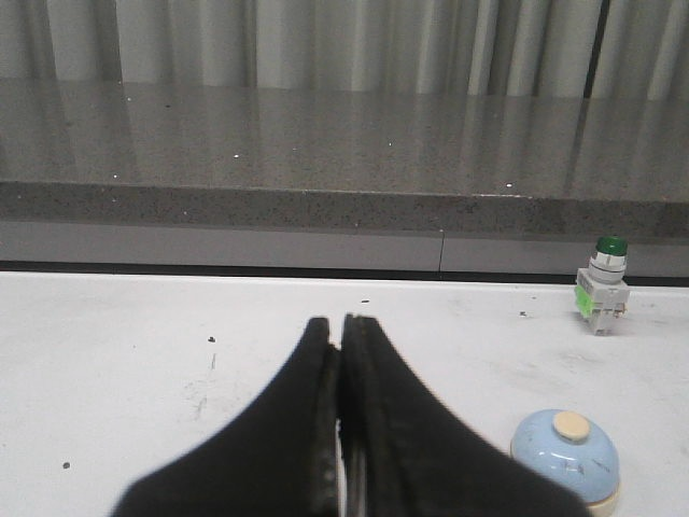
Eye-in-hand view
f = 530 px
Q1. Q: in the gripper's own frame, how should the end effector translate to align with the bell in cm?
A1. 12 cm right, 14 cm down.

